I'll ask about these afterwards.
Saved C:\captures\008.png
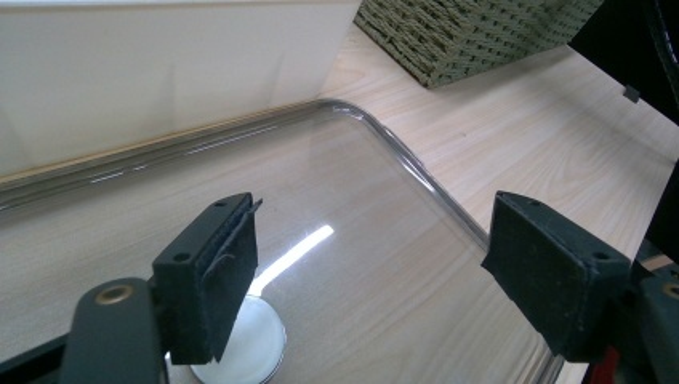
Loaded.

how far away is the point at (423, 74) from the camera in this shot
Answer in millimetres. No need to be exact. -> About 296 millimeters.
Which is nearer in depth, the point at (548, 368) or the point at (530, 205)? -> The point at (530, 205).
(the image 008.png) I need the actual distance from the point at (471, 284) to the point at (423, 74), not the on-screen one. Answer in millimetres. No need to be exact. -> About 184 millimeters.
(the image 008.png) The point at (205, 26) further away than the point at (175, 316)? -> Yes.
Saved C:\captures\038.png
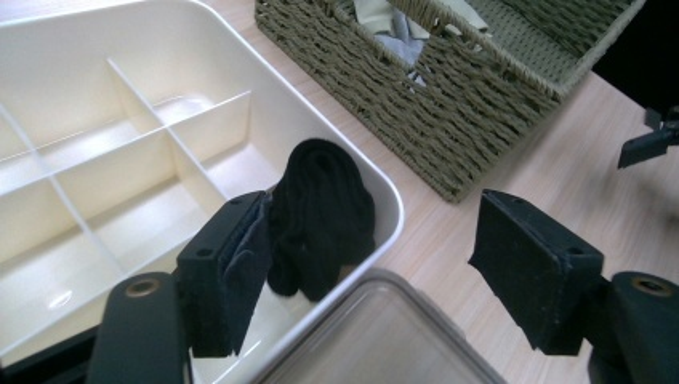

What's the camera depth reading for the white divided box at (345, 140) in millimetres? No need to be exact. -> About 184 millimeters.
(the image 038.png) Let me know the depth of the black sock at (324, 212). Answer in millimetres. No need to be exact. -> About 153 millimeters.
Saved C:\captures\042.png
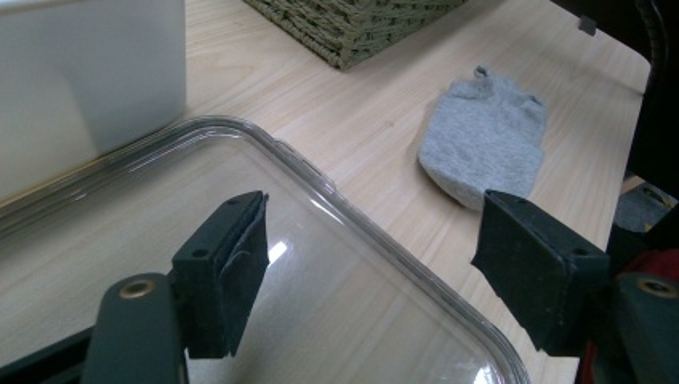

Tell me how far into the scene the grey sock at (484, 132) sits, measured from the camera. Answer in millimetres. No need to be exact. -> About 233 millimeters.
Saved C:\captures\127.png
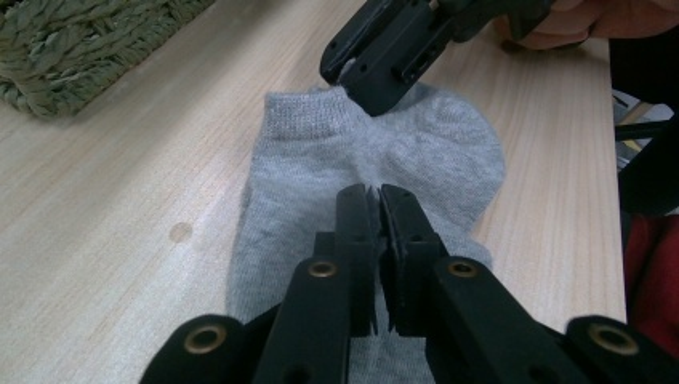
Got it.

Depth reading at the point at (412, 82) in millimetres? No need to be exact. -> About 114 millimeters.
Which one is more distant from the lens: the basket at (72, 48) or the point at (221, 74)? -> The point at (221, 74).
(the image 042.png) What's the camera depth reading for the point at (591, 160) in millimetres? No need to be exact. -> About 262 millimeters.
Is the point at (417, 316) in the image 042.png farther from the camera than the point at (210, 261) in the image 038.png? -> Yes.
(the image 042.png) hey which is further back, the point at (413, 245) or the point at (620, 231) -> The point at (620, 231).
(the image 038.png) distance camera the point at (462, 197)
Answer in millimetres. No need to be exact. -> About 272 millimeters.
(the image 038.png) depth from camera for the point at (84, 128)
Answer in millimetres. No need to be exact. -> About 223 millimeters.
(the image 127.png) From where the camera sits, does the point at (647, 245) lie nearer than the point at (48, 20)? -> No.
